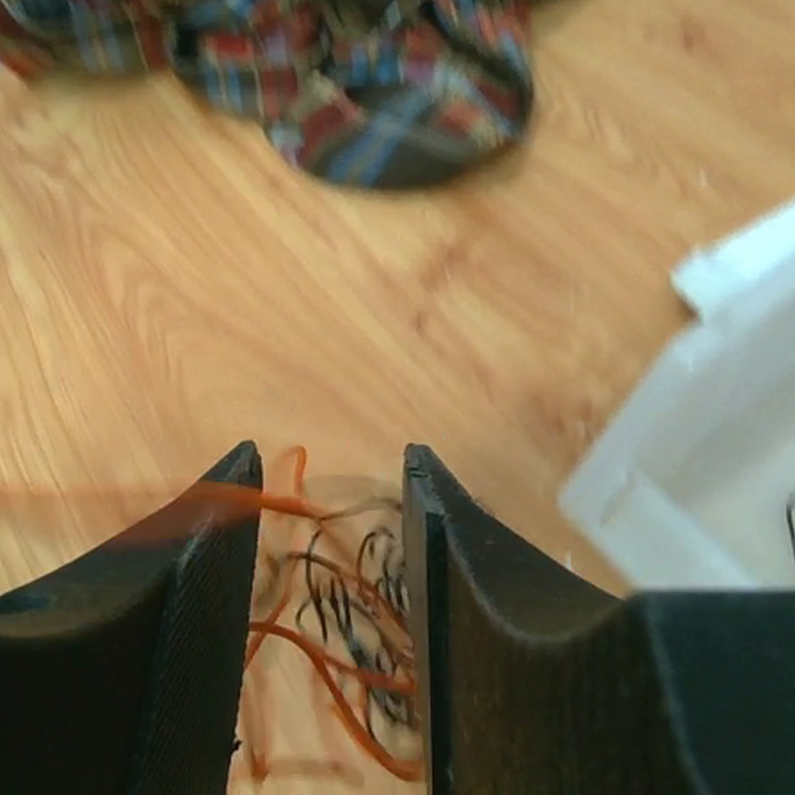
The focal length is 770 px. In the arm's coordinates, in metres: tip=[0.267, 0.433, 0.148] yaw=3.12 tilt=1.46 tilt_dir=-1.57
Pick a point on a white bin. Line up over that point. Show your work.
White bin: at (767, 413)
Going straight down, the gripper lands at: (417, 636)
Offset right in the image ~ 0.129 m
Offset up in the image ~ 0.069 m
Image right, in the arm's axes = (cos(yaw), sin(yaw)) = (cos(3.12), sin(3.12)) = (-1.000, 0.022)
Image up, in the arm's axes = (-sin(yaw), cos(yaw)) = (-0.022, -1.000)
Move = offset right * image right + offset up * image up = 0.129 * (-1.000, 0.022) + 0.069 * (-0.022, -1.000) = (-0.131, -0.066) m
Target = tip + move = (0.267, 0.433) + (-0.131, -0.066) = (0.136, 0.367) m
Distance to move = sqrt((-0.131)**2 + (-0.066)**2) = 0.147 m
Lined up already (within 0.02 m)? 0.147 >= 0.02, so no
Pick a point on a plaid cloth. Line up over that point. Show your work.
Plaid cloth: at (353, 40)
Going straight down, the gripper lands at: (417, 636)
Offset right in the image ~ -0.017 m
Offset up in the image ~ 0.276 m
Image right, in the arm's axes = (cos(yaw), sin(yaw)) = (cos(3.12), sin(3.12)) = (-1.000, 0.022)
Image up, in the arm's axes = (-sin(yaw), cos(yaw)) = (-0.022, -1.000)
Move = offset right * image right + offset up * image up = -0.017 * (-1.000, 0.022) + 0.276 * (-0.022, -1.000) = (0.011, -0.276) m
Target = tip + move = (0.267, 0.433) + (0.011, -0.276) = (0.278, 0.157) m
Distance to move = sqrt(0.011**2 + (-0.276)**2) = 0.276 m
Lined up already (within 0.02 m)? 0.276 >= 0.02, so no
